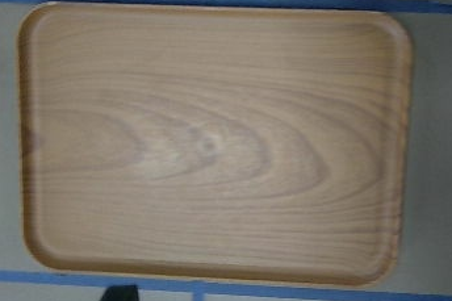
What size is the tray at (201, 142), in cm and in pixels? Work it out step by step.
Physical size ≈ 30.8 cm
Edge pixels: (21, 138), (403, 149)
Size in the image = √((403 - 21)² + (149 - 138)²) = 382 px
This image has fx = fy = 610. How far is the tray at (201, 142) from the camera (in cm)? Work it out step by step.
Distance from the camera = focal length · physical size / size in the image = 610 · 30.8 / 382 = 49.2 cm
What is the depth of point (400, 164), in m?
0.479
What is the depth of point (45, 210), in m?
0.506
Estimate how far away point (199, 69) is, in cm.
48.0
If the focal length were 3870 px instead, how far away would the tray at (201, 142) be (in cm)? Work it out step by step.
Distance from the camera = focal length · physical size / size in the image = 3870 · 30.8 / 382 = 312.0 cm
